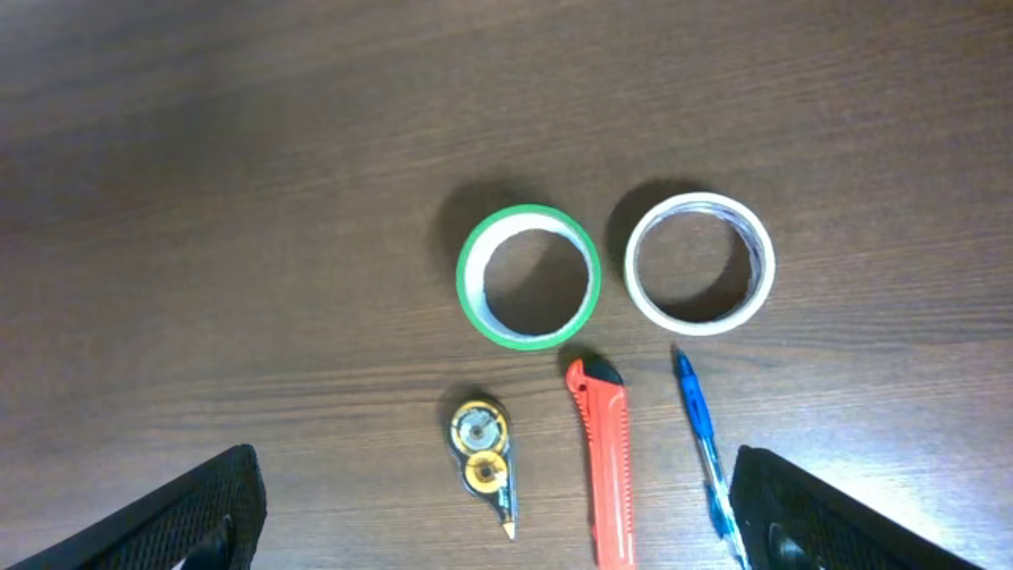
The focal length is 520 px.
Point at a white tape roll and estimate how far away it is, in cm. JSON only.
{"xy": [701, 203], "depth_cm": 33.1}
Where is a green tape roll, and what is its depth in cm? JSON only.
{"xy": [529, 216], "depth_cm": 32.2}
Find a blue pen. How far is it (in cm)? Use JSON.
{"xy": [716, 497], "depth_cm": 33.4}
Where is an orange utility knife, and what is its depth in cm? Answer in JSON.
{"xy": [595, 385], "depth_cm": 33.9}
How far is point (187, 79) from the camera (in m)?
0.425
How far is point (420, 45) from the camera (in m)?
0.392
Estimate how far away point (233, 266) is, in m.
0.406
